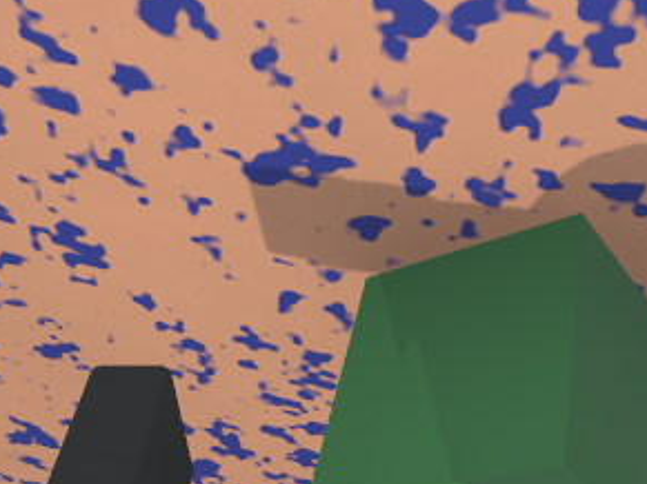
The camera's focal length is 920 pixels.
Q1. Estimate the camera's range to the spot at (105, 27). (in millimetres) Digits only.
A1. 141

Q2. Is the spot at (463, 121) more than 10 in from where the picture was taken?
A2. no

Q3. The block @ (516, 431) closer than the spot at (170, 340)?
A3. yes

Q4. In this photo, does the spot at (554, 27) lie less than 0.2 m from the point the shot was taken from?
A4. yes

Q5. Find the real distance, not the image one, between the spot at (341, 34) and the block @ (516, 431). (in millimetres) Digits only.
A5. 61

